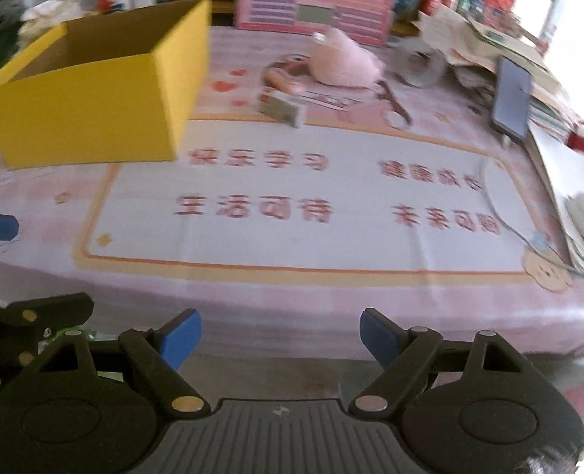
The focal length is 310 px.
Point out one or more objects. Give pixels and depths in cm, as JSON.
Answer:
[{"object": "fluffy pink plush", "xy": [344, 64], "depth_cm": 36.8}, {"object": "table", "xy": [289, 307], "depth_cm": 22.2}, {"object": "small grey rectangular block", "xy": [280, 109], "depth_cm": 33.2}, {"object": "dark phone", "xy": [511, 99], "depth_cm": 39.3}, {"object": "grey tape roll", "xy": [419, 64], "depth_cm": 47.0}, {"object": "pink printed mat", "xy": [289, 228], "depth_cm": 26.1}]

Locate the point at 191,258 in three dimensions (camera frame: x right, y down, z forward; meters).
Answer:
(-0.078, 0.017, 0.234)

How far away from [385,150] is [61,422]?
36.3 cm

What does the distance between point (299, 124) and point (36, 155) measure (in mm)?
308

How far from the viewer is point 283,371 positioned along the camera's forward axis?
0.20 m

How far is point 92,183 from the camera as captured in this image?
10.43 inches

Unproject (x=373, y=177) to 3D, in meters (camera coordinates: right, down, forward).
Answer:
(0.084, -0.061, 0.310)

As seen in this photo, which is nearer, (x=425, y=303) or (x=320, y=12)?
(x=425, y=303)

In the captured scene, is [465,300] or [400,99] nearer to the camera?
[465,300]

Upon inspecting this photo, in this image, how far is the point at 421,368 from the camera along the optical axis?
0.07 m

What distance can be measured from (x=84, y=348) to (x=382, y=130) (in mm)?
380

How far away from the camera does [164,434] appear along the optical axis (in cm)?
4.6

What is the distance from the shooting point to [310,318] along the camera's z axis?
0.22 meters

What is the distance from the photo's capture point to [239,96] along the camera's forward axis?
37.2cm

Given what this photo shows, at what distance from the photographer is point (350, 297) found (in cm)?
23.2

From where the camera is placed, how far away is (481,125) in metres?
0.43

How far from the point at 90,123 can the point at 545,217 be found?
55.2 cm

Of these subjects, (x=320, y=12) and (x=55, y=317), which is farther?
(x=320, y=12)
